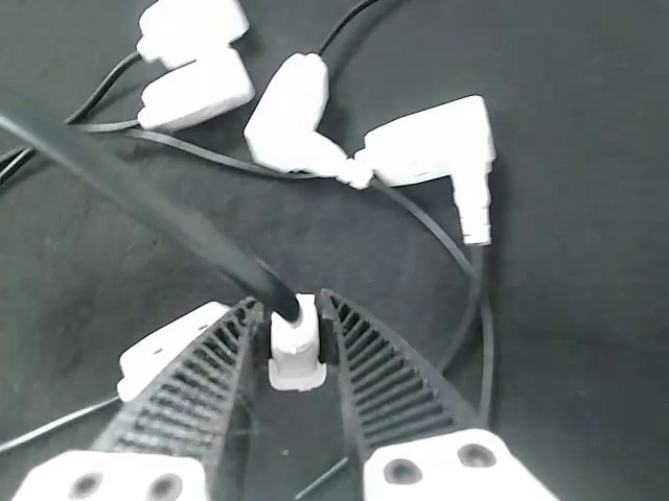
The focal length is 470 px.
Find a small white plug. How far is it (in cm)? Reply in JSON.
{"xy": [296, 370], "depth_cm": 12.4}
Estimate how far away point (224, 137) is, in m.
0.248
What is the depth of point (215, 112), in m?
0.241
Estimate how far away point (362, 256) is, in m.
0.215
